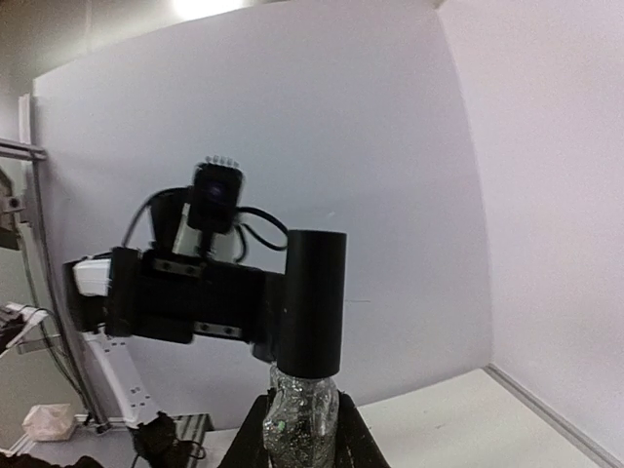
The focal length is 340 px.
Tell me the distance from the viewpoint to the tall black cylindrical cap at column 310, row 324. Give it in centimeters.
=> Roughly 8 cm.
